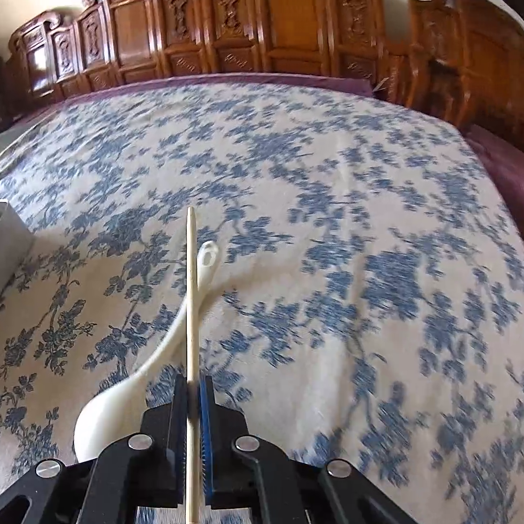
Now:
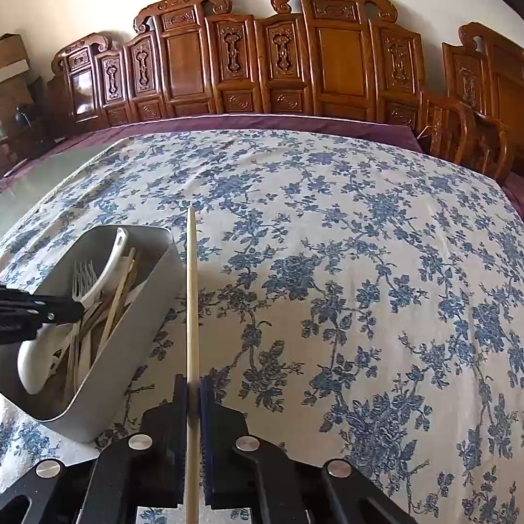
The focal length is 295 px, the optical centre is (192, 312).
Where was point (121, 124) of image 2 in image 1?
[73, 97]
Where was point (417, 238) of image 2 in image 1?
[303, 174]
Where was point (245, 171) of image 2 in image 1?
[133, 130]
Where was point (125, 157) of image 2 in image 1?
[44, 132]
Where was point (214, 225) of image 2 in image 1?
[76, 189]
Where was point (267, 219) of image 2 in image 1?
[125, 175]
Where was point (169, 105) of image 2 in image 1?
[118, 73]
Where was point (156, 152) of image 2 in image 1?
[70, 122]
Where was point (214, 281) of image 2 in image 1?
[51, 244]
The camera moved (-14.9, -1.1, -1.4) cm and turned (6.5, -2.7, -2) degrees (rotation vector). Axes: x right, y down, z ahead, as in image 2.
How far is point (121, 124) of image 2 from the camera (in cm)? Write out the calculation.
Match in image 1: (73, 97)
Lens distortion: too large to triangulate
Depth ≈ 136.7 cm
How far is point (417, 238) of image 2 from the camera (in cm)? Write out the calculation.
Match in image 1: (303, 174)
Lens distortion: too large to triangulate
Depth ≈ 27.2 cm
